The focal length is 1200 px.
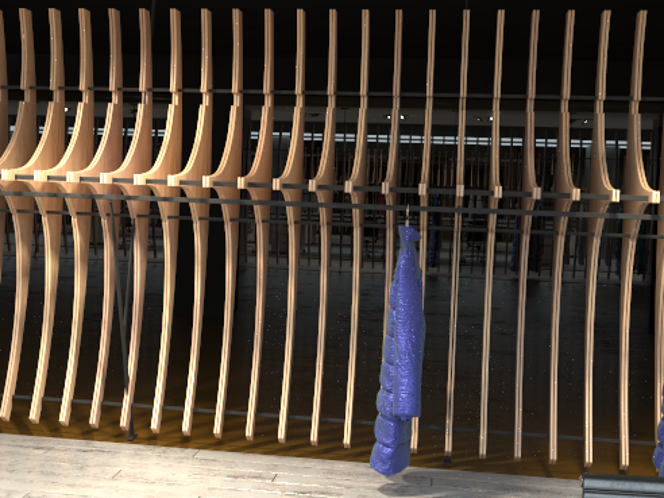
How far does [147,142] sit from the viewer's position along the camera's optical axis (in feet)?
23.0

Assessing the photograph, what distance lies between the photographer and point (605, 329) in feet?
44.2

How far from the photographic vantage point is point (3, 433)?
6.89m

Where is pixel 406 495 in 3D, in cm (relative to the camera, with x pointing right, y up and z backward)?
(37, -123, -605)

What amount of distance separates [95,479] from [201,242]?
1.59m

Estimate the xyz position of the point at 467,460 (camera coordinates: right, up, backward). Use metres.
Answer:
(0.76, -1.20, -6.96)

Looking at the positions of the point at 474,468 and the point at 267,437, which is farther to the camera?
the point at 267,437

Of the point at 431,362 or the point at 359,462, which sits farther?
the point at 431,362

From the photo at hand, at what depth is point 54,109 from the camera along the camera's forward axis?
695cm

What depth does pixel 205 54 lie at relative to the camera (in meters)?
6.84

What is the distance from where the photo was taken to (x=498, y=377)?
1007 centimetres

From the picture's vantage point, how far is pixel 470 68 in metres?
13.1

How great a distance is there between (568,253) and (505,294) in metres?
0.82

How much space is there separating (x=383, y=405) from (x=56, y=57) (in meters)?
2.84

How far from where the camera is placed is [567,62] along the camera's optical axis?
666 cm

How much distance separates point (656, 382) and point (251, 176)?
8.04 feet

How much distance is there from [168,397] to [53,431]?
1.39 metres

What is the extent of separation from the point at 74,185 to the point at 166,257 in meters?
0.68

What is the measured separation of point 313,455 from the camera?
687cm

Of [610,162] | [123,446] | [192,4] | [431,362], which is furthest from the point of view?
[610,162]

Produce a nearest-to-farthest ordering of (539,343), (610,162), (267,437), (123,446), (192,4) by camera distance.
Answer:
1. (123,446)
2. (267,437)
3. (192,4)
4. (539,343)
5. (610,162)

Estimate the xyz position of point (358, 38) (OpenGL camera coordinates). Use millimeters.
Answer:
(242, 1990, -11372)

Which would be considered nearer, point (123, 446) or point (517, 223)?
point (123, 446)
